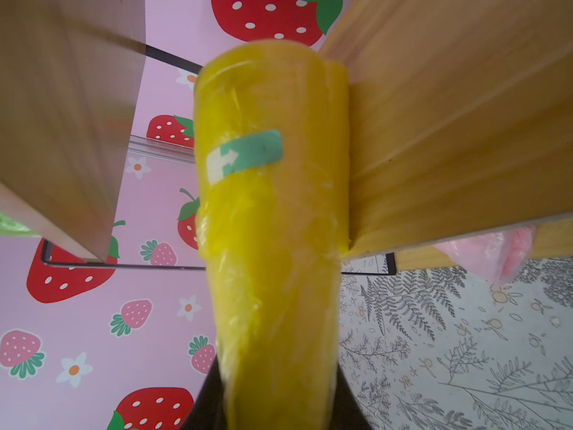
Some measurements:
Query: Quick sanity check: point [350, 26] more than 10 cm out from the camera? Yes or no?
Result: Yes
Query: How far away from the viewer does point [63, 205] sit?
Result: 9 cm
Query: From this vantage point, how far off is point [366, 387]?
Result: 37 cm
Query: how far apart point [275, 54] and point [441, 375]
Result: 34 cm
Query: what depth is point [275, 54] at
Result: 9 cm
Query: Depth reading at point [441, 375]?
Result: 28 cm
